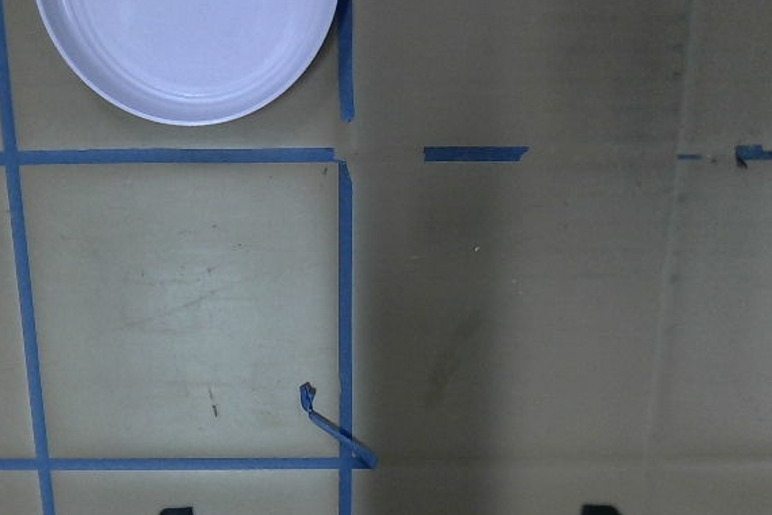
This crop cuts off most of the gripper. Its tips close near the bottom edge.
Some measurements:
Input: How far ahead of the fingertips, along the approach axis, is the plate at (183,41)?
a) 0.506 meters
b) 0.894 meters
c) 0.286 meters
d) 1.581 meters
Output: c) 0.286 meters
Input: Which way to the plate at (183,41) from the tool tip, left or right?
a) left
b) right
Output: a) left
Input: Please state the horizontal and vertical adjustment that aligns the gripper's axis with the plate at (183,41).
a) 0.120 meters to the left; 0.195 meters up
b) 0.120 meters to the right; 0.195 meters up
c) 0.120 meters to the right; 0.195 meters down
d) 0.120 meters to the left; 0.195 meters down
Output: a) 0.120 meters to the left; 0.195 meters up
